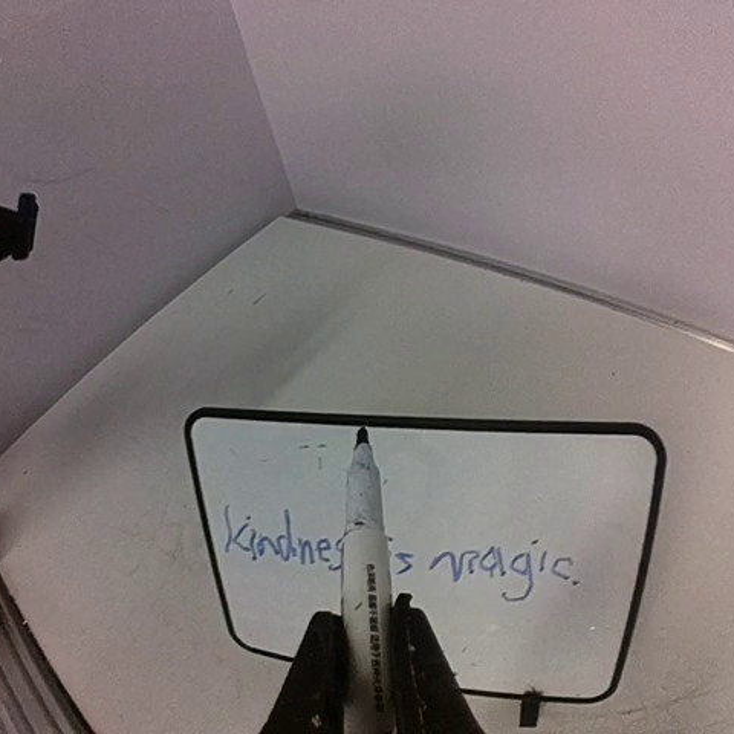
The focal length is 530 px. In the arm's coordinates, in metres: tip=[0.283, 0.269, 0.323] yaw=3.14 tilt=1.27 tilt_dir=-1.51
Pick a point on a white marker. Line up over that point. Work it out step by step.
White marker: at (363, 522)
Spot straight below the gripper: (376, 633)
Error right in the image: about -0.001 m
Error up in the image: about 0.023 m
Image right, in the arm's axes = (cos(yaw), sin(yaw)) = (cos(3.14), sin(3.14)) = (-1.000, 0.002)
Image up, in the arm's axes = (-sin(yaw), cos(yaw)) = (-0.002, -1.000)
Move = error right * image right + error up * image up = -0.001 * (-1.000, 0.002) + 0.023 * (-0.002, -1.000) = (0.001, -0.023) m
Target = tip + move = (0.283, 0.269) + (0.001, -0.023) = (0.284, 0.246) m
Length of the move = sqrt(0.001^2 + (-0.023)^2) = 0.023 m
Already lined up (within 0.02 m)? 0.023 >= 0.02, so no
